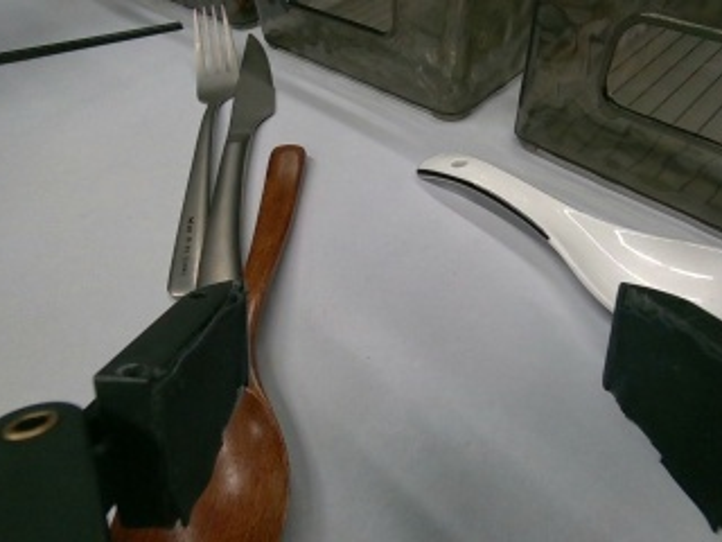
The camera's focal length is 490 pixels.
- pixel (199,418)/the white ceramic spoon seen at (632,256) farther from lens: the white ceramic spoon seen at (632,256)
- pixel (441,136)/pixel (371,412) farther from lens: pixel (441,136)
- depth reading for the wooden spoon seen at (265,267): 6.8 inches
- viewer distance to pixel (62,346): 6.6 inches
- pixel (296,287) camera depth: 6.8 inches
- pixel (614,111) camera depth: 6.5 inches
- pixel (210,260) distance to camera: 7.1 inches
